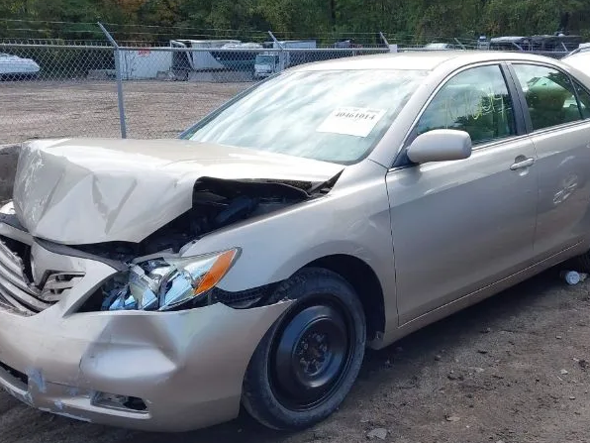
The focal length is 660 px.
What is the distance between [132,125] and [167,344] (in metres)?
14.3

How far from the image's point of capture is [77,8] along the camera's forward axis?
135ft

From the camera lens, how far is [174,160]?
296cm

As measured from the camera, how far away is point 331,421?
3064 millimetres

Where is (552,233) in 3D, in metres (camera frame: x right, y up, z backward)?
(1.66, -0.08, -4.17)

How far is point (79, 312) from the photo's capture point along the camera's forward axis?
2.58 metres

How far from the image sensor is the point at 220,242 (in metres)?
2.64

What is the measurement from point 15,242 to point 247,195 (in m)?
1.15

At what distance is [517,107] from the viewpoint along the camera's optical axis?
4091 mm

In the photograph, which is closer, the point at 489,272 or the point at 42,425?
the point at 42,425

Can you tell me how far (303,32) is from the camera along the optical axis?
4788 centimetres

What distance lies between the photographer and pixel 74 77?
20799 millimetres

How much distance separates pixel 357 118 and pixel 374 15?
1902 inches

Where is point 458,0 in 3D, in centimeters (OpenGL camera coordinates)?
(1125, 1512, -4528)

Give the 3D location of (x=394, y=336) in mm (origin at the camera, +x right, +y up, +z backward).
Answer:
(508, -586, -3320)

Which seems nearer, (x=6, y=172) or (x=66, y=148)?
(x=66, y=148)

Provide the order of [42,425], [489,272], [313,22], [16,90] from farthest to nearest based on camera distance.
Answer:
[313,22]
[16,90]
[489,272]
[42,425]

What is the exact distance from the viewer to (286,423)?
288cm

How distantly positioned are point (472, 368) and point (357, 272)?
96 centimetres

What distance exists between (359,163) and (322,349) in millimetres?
922

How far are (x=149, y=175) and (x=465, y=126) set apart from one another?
74.3 inches

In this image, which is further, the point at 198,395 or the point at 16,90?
the point at 16,90

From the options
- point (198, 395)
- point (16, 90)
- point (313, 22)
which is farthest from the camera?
point (313, 22)
